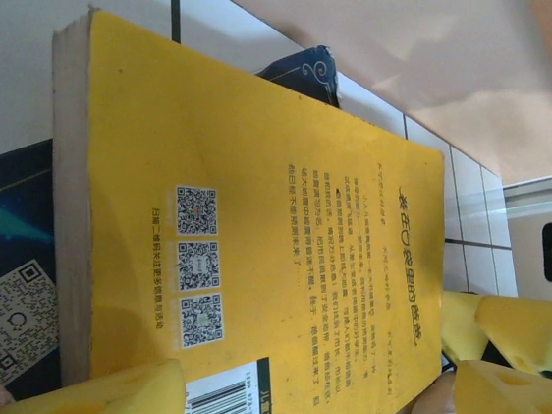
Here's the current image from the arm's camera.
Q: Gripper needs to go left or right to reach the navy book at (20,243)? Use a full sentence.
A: Measured against the claw, the navy book at (20,243) lies left.
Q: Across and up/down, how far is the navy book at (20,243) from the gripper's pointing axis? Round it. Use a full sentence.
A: It's 7 cm left and 3 cm up in the gripper's frame.
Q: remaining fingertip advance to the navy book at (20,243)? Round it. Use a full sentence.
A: The approach depth from the fingertips to the navy book at (20,243) is about 1 cm.
